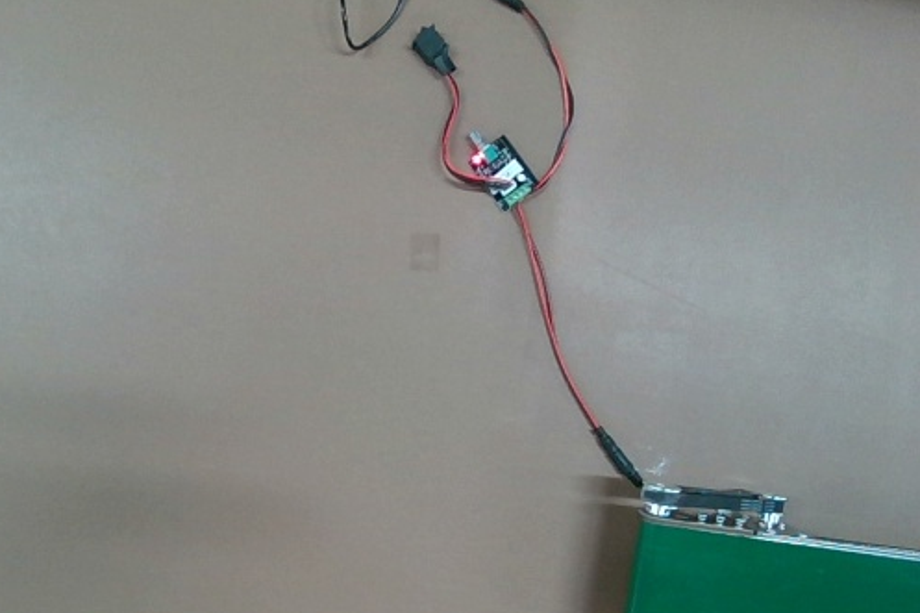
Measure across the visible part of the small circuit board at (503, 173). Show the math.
Physical size ≈ 6.3 cm
Edge pixels: (476, 134), (522, 199)
Size in the image = √((522 − 476)² + (199 − 134)²) = 80 px
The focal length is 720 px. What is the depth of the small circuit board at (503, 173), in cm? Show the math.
Distance = focal length × physical size / size in the image = 720 × 6.3 / 80 = 56.7 cm
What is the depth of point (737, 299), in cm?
57.9
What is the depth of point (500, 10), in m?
0.559
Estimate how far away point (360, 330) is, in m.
0.576
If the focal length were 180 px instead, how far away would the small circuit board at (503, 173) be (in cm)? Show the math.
Distance = focal length × physical size / size in the image = 180 × 6.3 / 80 = 14.2 cm
